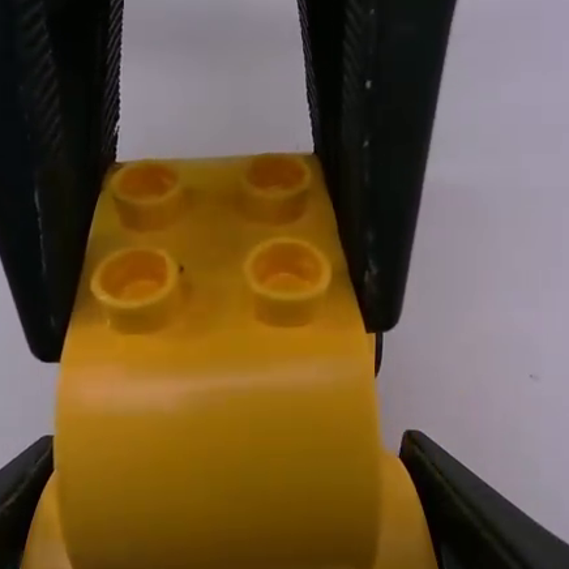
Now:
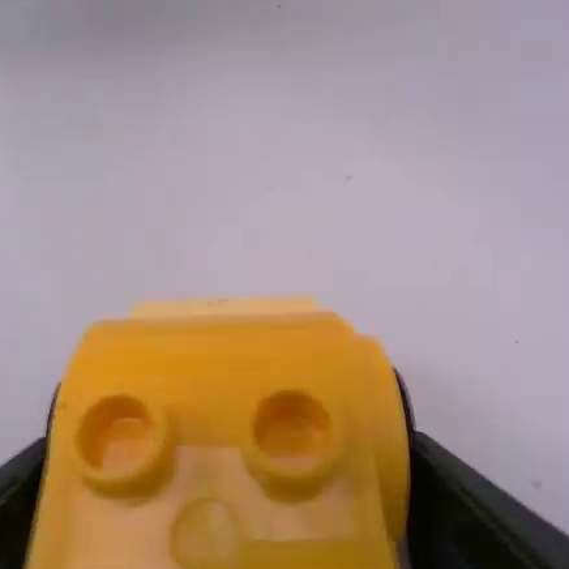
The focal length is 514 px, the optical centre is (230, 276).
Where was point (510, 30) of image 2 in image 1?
[505, 31]
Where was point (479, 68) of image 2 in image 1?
[477, 61]
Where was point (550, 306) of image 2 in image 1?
[538, 247]
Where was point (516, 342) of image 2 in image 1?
[508, 275]
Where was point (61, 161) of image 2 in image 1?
hidden
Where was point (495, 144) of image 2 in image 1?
[490, 121]
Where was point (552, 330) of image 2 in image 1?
[540, 266]
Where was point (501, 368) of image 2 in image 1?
[495, 295]
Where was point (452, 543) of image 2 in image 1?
on the gripper
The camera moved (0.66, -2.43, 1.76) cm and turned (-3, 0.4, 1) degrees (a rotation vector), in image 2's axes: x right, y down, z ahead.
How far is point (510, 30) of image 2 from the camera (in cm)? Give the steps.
Match in image 1: (505, 31)
Lens distortion: small
Without the rotation = (505, 31) rotated by (3, -0.4, -1) degrees = (503, -7)
Parallax in y = -7 − 30 = -37 px
Pixels from centre = -7 − 276 = -283 px
Depth = (focal length × move down − pixels from centre × move ahead) / parallax = (514 × (-2.43) − (-283) × 1.76) / (-37) = (-1249.02 − (-498.08)) / (-37) = -750.94 / (-37) = 20.3 cm
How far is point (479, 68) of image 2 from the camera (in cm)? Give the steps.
Match in image 1: (477, 61)
Lens distortion: small
Without the rotation = (477, 61) rotated by (3, -0.4, -1) degrees = (474, 25)
Parallax in y = 25 − 68 = -43 px
Pixels from centre = 25 − 276 = -251 px
Depth = (focal length × move down − pixels from centre × move ahead) / parallax = (514 × (-2.43) − (-251) × 1.76) / (-43) = (-1249.02 − (-441.76)) / (-43) = -807.26 / (-43) = 18.8 cm
